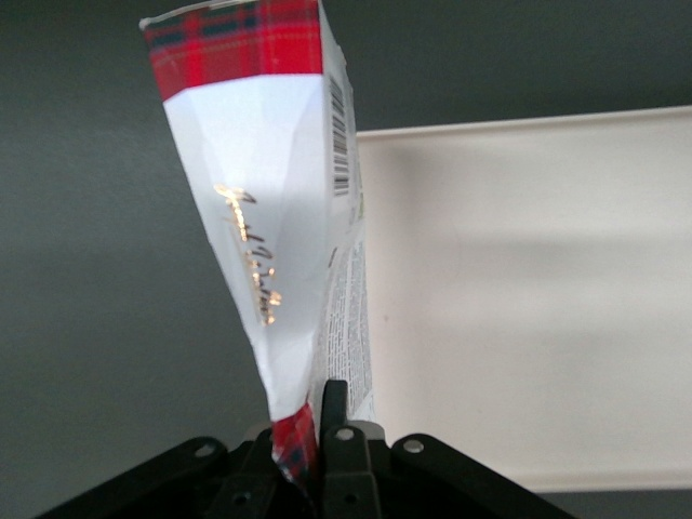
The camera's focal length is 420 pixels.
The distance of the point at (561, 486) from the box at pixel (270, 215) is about three hundred thirty-seven millimetres.
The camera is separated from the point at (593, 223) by two hundred eighty-seven millimetres.
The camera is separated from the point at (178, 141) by ninety millimetres.
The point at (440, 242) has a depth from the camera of two hundred ninety-three millimetres.
